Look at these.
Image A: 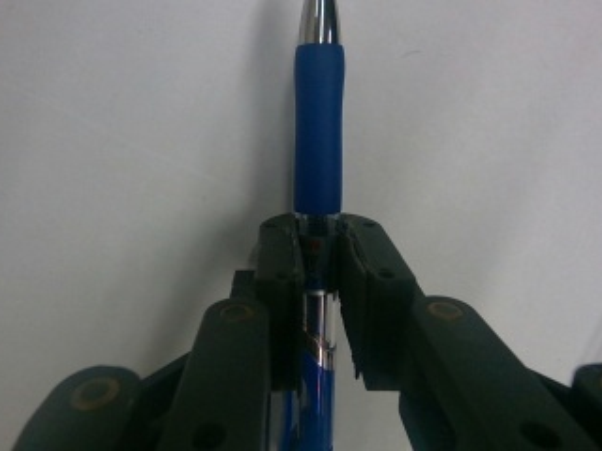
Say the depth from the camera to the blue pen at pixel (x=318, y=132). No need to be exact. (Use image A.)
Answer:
The camera is 9 cm from the blue pen at pixel (x=318, y=132).
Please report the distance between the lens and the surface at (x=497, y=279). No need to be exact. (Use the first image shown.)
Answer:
Roughly 14 cm from the viewpoint.
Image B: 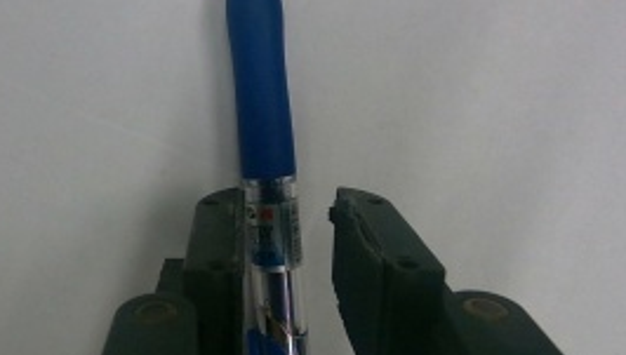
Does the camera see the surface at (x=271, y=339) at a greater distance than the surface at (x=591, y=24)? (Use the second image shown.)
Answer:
No.
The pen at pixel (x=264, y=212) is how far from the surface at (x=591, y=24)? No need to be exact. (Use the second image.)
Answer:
~11 cm
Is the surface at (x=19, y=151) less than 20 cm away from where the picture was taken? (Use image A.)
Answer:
Yes.
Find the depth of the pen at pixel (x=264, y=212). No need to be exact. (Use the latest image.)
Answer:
9 cm or so.
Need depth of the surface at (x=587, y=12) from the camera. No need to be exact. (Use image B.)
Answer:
15 cm.
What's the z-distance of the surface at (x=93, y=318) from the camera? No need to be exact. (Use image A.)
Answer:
11 cm.
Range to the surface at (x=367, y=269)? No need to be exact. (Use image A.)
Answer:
Roughly 8 cm.
